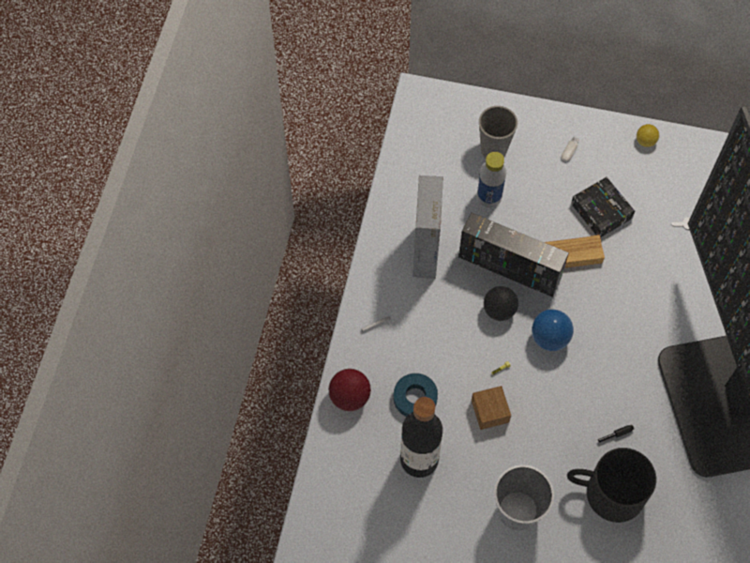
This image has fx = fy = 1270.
Between the box at [427, 226] and the ball at [350, 389], the distance is twenty-eight centimetres.
The distance from the bottle at [421, 439] to the cup at [497, 129] is sixty-three centimetres.
In camera coordinates, the cup at [497, 129] has a depth of two hundred twenty centimetres.
The distance between the camera and the bottle at [421, 439] comes out to one hundred eighty-two centimetres.
